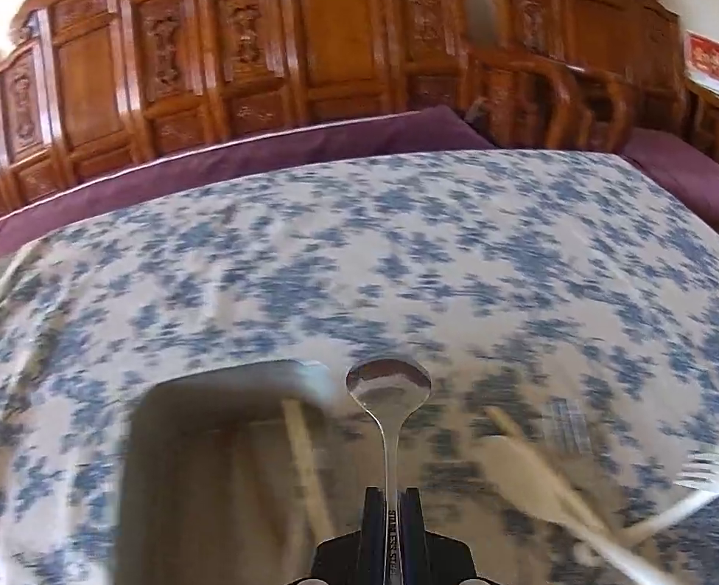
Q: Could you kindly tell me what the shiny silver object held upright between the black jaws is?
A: It is a metal spoon.
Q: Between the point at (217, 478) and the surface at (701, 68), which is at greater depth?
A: the surface at (701, 68)
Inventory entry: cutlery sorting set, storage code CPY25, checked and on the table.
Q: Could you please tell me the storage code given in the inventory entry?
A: The storage code is CPY25.
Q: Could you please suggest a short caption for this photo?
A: Gripper sorting cutlery on a table
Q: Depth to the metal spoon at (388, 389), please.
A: 15.7 centimetres
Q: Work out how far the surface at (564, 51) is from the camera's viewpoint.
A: 116.7 centimetres
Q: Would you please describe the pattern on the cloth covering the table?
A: It has a blue floral or leafy pattern on a whitish background.
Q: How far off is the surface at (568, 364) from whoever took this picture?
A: 31.2 centimetres
